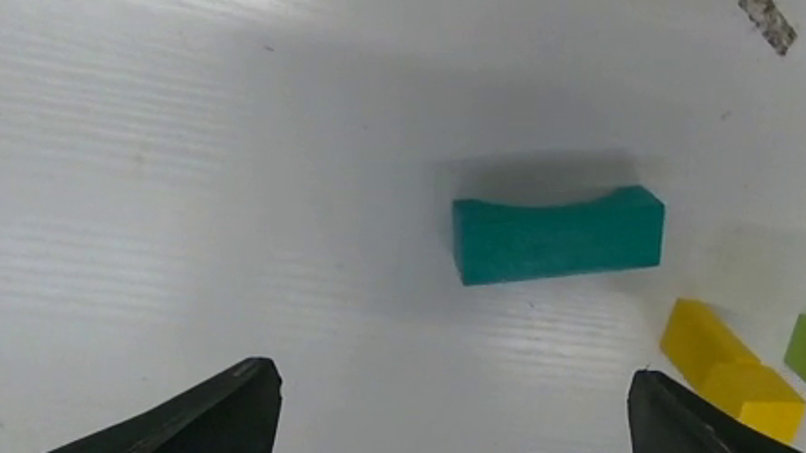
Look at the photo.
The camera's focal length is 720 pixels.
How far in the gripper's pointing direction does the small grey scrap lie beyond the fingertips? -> 16.3 cm.
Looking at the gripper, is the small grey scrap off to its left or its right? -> Right.
